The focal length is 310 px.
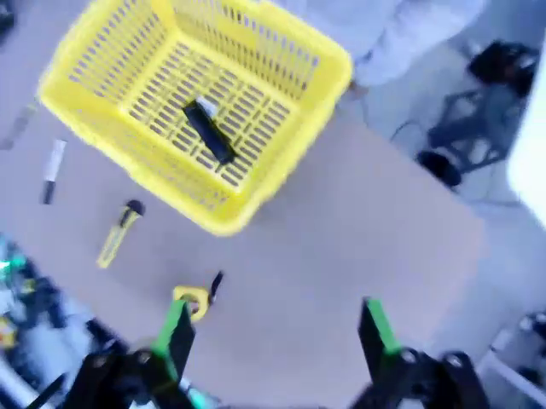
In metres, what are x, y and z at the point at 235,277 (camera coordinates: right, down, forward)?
(-0.065, 0.113, 0.527)

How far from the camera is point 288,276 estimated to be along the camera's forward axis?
0.528 meters

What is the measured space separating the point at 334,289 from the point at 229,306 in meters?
0.188

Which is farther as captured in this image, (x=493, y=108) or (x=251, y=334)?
(x=493, y=108)

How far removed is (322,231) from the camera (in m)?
0.524

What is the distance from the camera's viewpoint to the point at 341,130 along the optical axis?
514mm

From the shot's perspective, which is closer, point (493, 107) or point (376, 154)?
point (376, 154)

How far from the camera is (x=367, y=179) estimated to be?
52.0 centimetres

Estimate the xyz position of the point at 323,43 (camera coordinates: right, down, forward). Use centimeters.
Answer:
(5.8, -19.4, 31.8)

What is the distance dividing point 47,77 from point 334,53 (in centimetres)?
37.8

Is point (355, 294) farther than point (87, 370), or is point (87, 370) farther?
point (355, 294)

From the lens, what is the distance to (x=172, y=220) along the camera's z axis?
520mm

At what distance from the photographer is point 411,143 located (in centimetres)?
147.0

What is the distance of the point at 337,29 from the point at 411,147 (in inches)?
45.90

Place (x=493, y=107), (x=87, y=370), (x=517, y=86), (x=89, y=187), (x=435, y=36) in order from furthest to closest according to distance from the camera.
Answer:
(x=517, y=86), (x=493, y=107), (x=89, y=187), (x=435, y=36), (x=87, y=370)

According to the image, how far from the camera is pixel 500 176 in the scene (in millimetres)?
1460

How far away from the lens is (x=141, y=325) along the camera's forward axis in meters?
0.530

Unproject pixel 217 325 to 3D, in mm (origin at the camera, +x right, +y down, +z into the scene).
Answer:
(-102, 207, 531)

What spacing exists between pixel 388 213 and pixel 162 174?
38.0 centimetres

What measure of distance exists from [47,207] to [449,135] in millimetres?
1540

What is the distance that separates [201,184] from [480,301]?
1.787 m

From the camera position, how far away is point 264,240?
0.524m

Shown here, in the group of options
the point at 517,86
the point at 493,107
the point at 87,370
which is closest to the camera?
the point at 87,370
